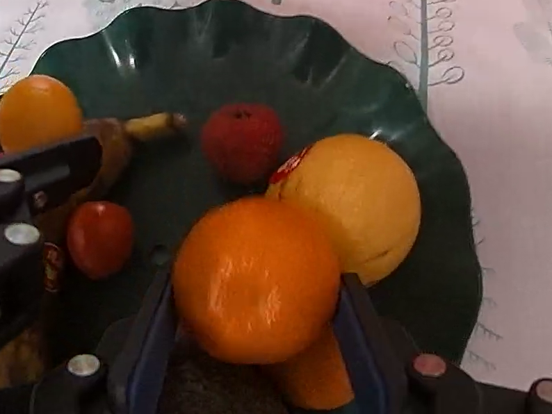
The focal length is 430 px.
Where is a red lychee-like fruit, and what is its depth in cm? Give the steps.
Location: (243, 140)
Edge pixels: (200, 145), (283, 145)
Span in pixels = 283 − 200 = 83 px
True span ≈ 3.3 cm
Depth = focal length × true span / span in pixels = 430 × 3.3 / 83 = 17.1 cm
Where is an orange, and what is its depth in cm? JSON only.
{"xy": [256, 279], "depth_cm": 9.8}
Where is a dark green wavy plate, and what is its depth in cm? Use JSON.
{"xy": [184, 42], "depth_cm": 20.1}
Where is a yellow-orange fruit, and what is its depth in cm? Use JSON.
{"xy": [39, 112], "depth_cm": 12.7}
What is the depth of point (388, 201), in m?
0.127
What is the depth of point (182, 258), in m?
0.109
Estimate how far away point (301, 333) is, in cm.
9.9
